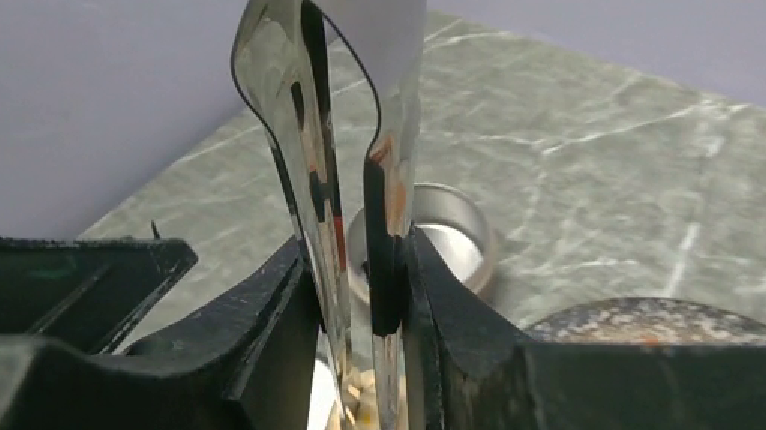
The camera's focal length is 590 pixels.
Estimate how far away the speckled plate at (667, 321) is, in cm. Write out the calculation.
Physical size ~ 13.8 cm
Edges: (545, 318), (759, 322)
Size in pixels = sqrt((759 - 545)**2 + (322 - 318)**2) = 214 px
Distance from the camera = focal length * physical size / size in pixels = 590 * 13.8 / 214 = 38.0 cm
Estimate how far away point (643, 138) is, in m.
0.550
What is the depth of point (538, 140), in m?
0.569
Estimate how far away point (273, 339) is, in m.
0.083
